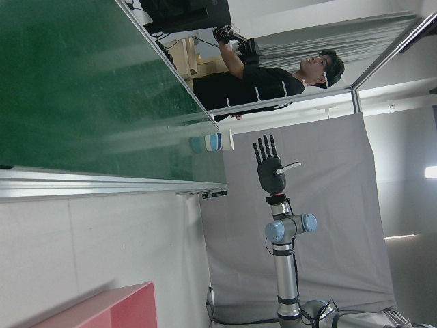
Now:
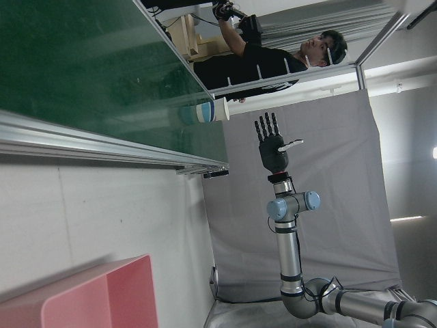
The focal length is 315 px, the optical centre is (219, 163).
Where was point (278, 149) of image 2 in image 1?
[276, 172]
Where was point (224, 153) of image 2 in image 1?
[223, 174]
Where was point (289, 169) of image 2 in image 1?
[286, 191]
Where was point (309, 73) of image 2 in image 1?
[306, 96]
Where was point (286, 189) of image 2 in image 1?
[283, 211]
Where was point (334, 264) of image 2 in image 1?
[330, 285]
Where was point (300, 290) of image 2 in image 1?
[297, 313]
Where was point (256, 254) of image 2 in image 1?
[252, 274]
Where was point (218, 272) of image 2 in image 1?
[214, 293]
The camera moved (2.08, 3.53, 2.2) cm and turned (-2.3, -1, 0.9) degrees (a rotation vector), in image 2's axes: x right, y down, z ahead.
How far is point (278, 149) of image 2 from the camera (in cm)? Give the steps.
Match in image 1: (276, 172)
Lens distortion: small
Without the rotation = (276, 172) rotated by (2.3, 1, -0.9) degrees = (282, 158)
Shift in y = 158 - 149 = 9 px, too small to triangulate
Depth by eye ≈ 132.3 cm
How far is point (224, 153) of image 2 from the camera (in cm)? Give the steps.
Match in image 1: (223, 174)
Lens distortion: small
Without the rotation = (223, 174) rotated by (2.3, 1, -0.9) degrees = (229, 161)
Shift in y = 161 - 153 = 8 px, too small to triangulate
Depth by eye ≈ 135.3 cm
